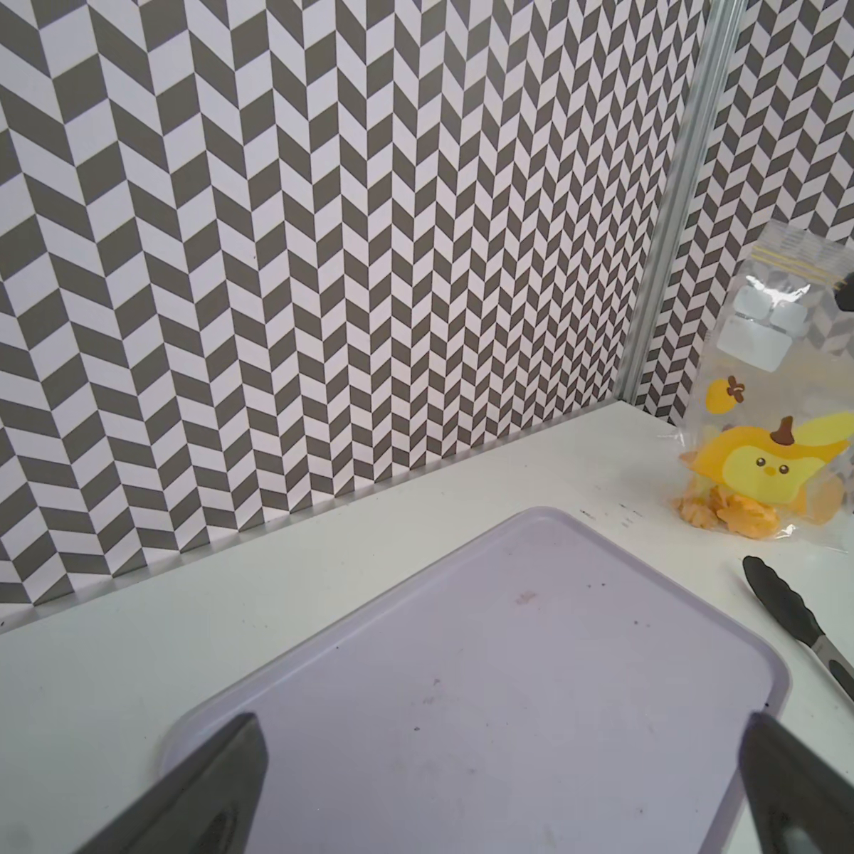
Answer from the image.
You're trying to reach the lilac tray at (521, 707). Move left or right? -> It's right for the lilac tray at (521, 707).
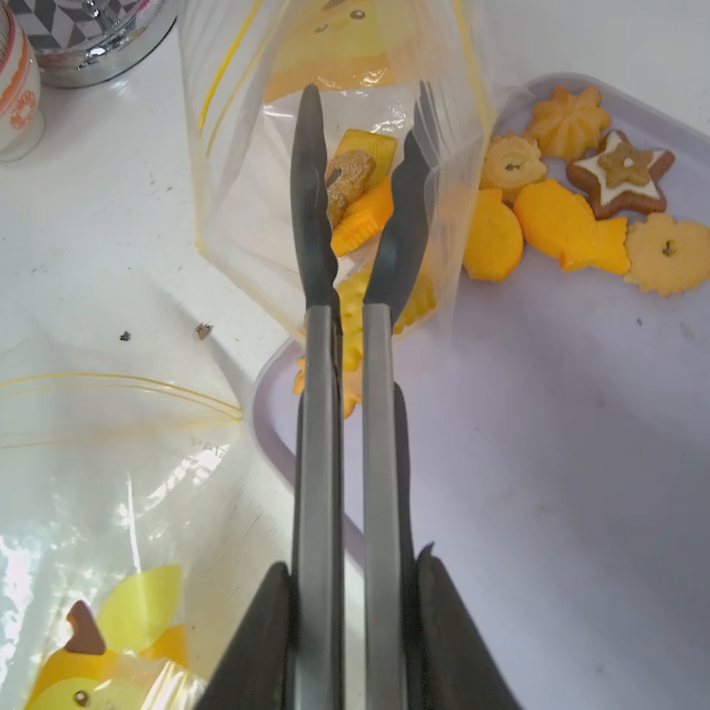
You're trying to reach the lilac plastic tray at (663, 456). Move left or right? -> It's right for the lilac plastic tray at (663, 456).
